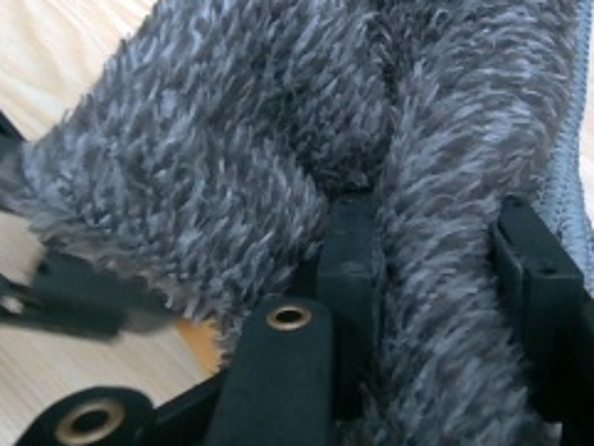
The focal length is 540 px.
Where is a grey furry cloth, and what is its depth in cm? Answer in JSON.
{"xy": [358, 55], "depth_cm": 11.1}
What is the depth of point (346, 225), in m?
0.091
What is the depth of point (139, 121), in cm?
9.2
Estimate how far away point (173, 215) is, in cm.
9.4
